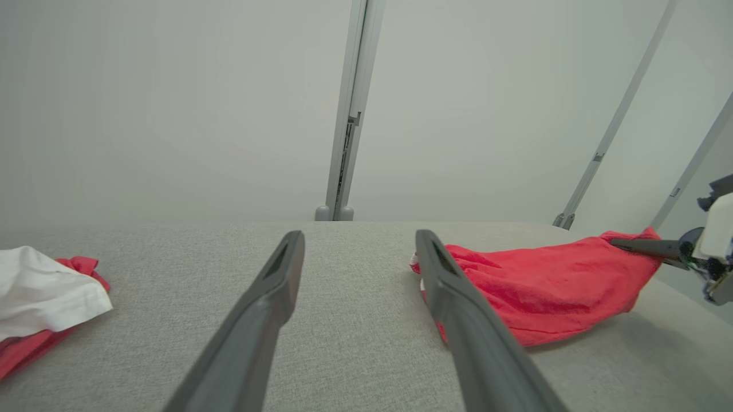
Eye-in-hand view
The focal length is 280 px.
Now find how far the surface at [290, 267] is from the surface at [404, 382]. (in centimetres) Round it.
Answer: 18 cm
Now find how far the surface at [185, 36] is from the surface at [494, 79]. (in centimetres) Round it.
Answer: 75 cm
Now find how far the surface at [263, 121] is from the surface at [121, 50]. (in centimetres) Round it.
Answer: 28 cm
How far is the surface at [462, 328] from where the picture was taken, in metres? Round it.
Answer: 0.07 m
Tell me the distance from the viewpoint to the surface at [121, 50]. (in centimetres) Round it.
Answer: 50 cm
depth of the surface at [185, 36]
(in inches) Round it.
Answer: 20 in
